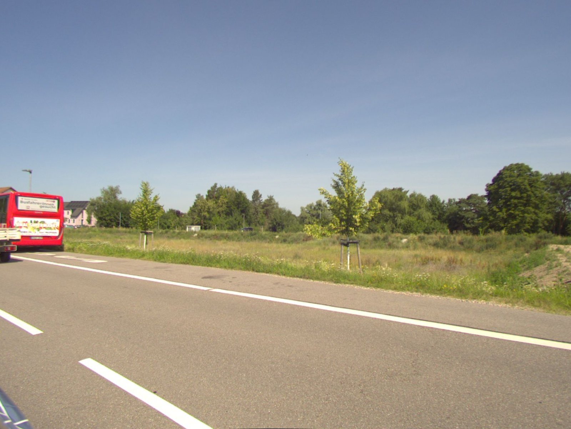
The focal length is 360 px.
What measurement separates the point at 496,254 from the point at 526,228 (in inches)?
856

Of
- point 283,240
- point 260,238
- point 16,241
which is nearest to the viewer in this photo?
point 16,241

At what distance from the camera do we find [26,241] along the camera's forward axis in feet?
40.1

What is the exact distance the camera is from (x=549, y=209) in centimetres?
7403

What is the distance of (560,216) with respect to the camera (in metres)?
77.1

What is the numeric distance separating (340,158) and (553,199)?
81.1 meters

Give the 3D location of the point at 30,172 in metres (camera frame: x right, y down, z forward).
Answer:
(-17.74, -2.80, 24.25)

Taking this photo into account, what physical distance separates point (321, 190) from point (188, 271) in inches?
199

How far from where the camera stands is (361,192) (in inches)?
463

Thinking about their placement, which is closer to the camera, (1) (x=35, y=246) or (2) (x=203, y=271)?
(2) (x=203, y=271)

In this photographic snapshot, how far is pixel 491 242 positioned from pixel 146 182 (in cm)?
4236

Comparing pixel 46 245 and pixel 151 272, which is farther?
pixel 46 245

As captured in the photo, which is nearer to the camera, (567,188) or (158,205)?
(158,205)

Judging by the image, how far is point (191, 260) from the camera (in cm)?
1376

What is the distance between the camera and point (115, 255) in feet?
55.3

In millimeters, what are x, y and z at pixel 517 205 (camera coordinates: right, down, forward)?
(40057, -1544, 62855)

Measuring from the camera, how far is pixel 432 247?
48.9 m

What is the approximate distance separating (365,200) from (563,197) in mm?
82582

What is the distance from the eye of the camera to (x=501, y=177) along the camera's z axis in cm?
6314

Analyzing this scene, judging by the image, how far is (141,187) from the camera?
1935 cm

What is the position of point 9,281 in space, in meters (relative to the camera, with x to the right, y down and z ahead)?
(-7.20, 1.70, 9.09)

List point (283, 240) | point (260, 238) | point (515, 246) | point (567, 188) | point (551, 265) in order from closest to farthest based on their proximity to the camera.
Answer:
point (551, 265) → point (515, 246) → point (283, 240) → point (260, 238) → point (567, 188)

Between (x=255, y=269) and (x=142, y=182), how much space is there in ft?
37.7
